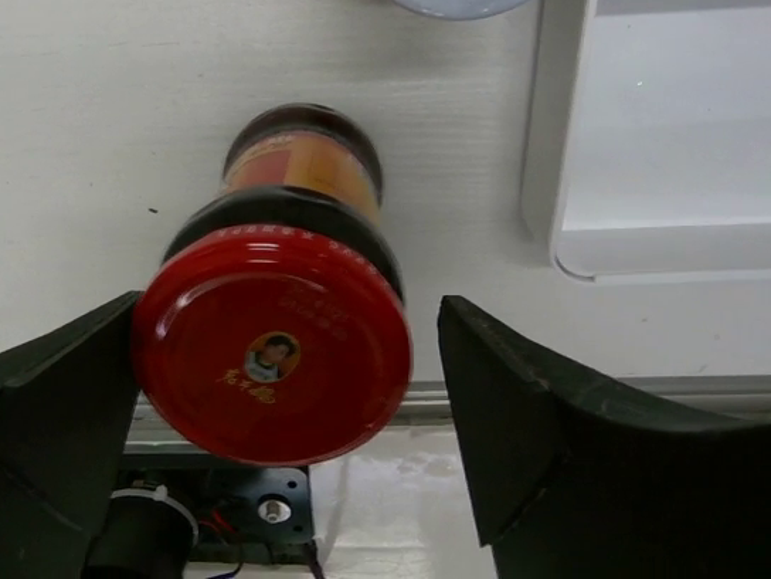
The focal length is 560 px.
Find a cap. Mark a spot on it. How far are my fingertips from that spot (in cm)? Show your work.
Where the fingertips would meet: at (292, 306), depth ≈ 14.9 cm
Cap: at (271, 341), depth ≈ 12.0 cm
Ahead = object depth - fingertip depth = 12.0 - 14.9 = -2.9 cm
Right of the fingertips ≈ -0.3 cm
Down from the fingertips ≈ 0.4 cm
Distance = √(ahead² + right² + down²) = √((-2.9)² + (-0.3)² + 0.4²) = 2.9 cm
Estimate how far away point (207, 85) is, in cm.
23.2
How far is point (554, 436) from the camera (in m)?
0.078
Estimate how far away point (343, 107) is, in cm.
23.3
